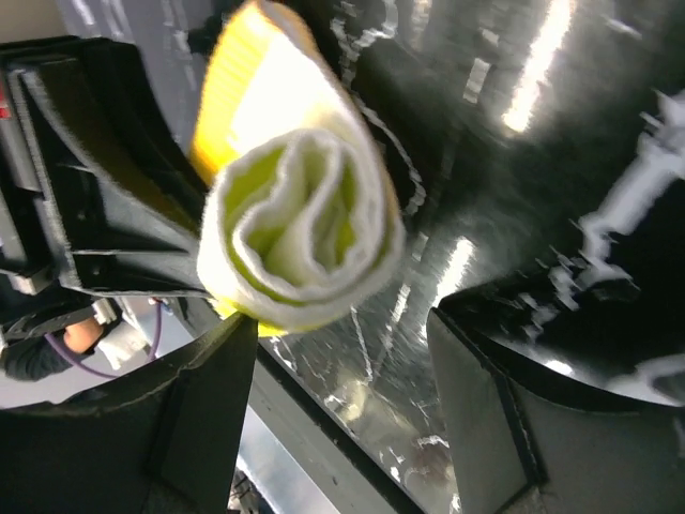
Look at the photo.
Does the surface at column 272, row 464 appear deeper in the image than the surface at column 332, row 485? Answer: Yep.
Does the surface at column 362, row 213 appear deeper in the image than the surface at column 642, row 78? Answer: Yep.
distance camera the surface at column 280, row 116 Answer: Approx. 13.8 centimetres.
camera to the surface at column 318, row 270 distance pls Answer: Approx. 12.1 centimetres.
